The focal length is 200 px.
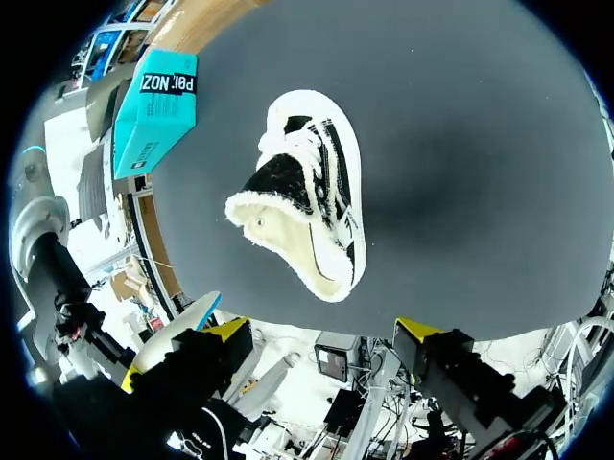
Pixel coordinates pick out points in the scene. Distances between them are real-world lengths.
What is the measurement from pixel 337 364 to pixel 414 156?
1066mm

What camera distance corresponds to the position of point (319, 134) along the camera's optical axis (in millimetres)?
178

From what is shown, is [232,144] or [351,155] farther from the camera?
[232,144]

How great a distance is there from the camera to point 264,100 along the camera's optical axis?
0.793 ft

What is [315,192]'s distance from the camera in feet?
0.524

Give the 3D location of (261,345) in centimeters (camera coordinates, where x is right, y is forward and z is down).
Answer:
(-58.0, 176.4, 100.5)

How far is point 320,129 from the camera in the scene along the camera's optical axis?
0.177 m

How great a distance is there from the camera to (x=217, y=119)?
0.290 m

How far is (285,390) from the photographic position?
213.6 cm

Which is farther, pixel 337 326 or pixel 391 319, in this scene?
pixel 337 326

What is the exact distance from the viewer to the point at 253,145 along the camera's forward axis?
275mm

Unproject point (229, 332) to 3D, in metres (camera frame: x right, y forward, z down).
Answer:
(-0.040, 0.077, 0.039)

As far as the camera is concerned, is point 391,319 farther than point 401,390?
No

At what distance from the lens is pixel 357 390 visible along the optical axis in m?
1.031

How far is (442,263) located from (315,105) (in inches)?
9.36

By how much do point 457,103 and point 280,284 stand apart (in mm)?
376

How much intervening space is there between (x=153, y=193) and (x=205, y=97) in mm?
408
